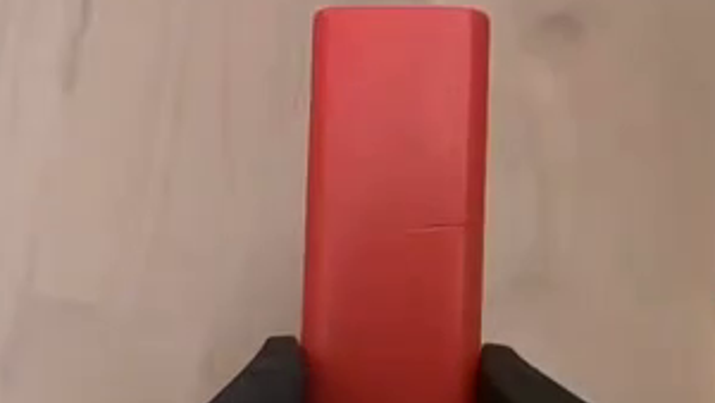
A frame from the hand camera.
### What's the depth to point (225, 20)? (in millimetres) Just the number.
216

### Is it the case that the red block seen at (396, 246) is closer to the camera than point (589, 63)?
Yes

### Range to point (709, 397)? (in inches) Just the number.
8.2

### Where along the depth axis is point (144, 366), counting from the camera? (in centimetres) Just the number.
19.2

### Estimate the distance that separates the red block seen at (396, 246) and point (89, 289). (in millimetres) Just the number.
120

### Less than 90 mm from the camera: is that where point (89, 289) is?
No

